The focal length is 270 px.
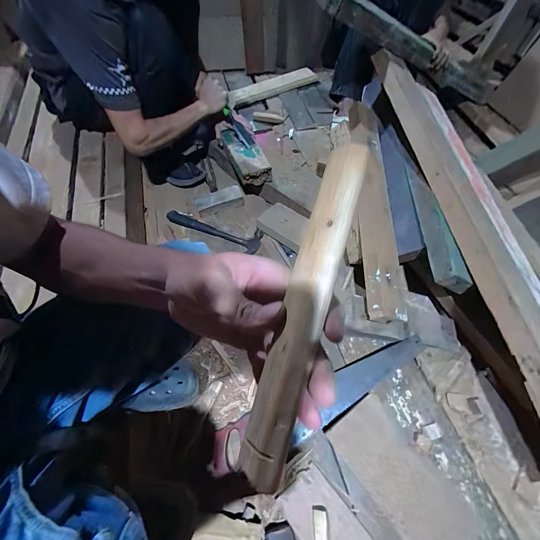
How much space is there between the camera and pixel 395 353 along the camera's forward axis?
67.0 centimetres

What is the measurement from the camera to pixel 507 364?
594mm

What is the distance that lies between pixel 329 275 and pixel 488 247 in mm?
636

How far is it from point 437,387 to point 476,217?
0.42 metres

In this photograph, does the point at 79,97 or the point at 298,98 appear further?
the point at 298,98

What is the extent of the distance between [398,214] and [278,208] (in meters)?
0.38

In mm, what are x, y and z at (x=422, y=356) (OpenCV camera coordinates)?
(389, 220, 693)

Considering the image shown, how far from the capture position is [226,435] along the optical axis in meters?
0.61

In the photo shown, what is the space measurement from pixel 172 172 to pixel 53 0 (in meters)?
0.49

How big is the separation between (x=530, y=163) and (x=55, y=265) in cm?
120.9

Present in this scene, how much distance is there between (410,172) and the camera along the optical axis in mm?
785

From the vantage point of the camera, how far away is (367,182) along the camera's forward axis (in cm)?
70.0

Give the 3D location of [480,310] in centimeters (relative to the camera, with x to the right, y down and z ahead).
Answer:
(49.8, 9.5, 64.2)

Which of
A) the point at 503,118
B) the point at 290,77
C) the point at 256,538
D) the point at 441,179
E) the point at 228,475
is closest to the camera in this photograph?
the point at 256,538

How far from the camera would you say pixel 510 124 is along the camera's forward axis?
1.18 meters

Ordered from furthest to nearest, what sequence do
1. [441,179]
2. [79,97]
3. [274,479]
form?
[79,97] > [441,179] > [274,479]

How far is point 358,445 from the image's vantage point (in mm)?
576

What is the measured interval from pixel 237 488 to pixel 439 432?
1.530 feet

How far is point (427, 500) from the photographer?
50.3 cm

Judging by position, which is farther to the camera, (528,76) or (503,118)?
(503,118)

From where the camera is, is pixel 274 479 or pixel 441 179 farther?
pixel 441 179

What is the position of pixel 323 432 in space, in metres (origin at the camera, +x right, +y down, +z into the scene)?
(0.120, 0.367, 0.615)

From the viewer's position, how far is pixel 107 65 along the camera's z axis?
68.9 centimetres
